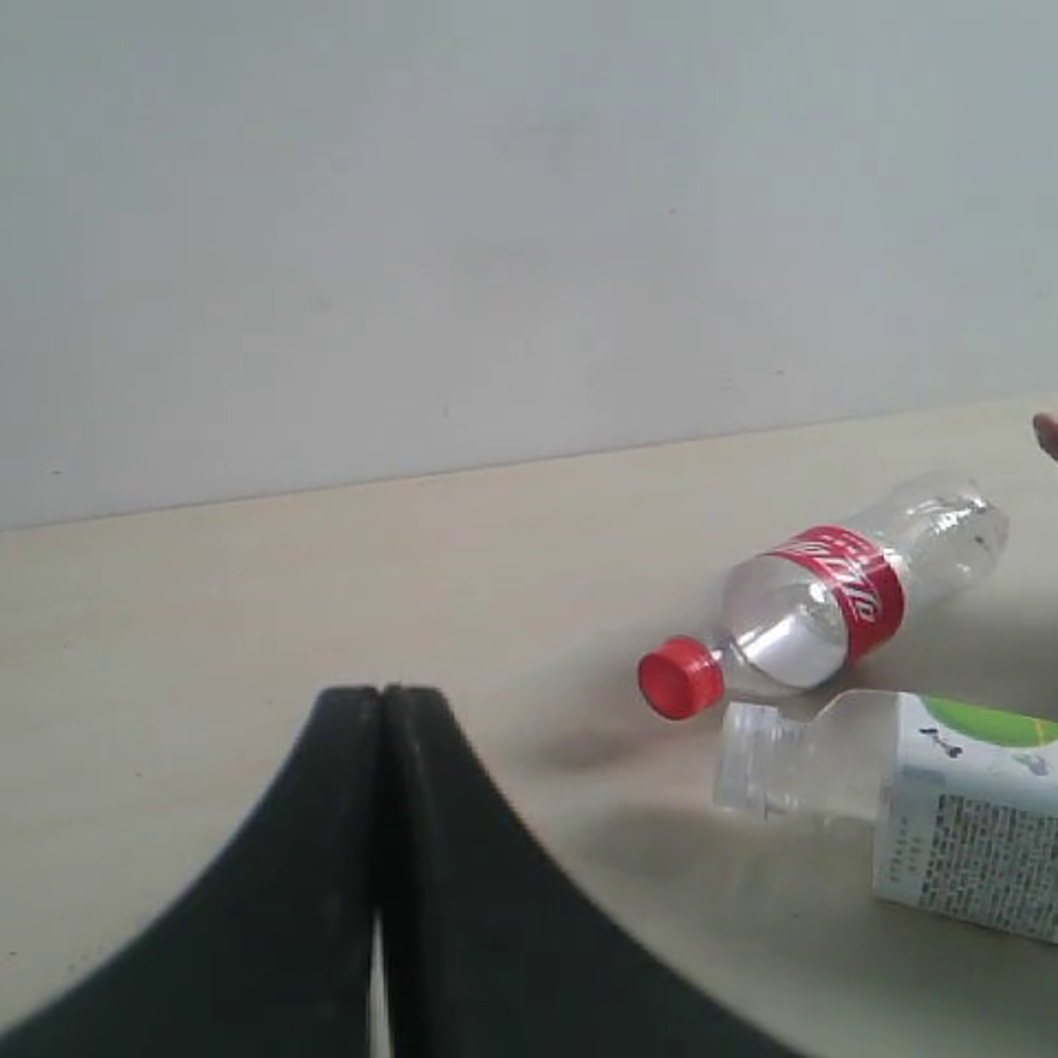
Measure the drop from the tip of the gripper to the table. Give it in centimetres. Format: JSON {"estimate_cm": 21.6}
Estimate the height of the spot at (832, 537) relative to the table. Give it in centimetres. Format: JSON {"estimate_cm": 6.2}
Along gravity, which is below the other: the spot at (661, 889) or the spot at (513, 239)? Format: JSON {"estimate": "spot at (661, 889)"}
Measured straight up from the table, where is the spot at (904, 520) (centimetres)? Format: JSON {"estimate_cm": 5.6}
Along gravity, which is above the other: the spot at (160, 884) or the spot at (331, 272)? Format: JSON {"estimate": "spot at (331, 272)"}
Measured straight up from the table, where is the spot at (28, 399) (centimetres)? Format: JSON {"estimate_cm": 8.6}
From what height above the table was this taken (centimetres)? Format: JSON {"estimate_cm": 29.3}
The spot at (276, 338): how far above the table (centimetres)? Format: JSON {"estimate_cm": 11.0}
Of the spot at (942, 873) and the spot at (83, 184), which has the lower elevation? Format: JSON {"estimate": "spot at (942, 873)"}
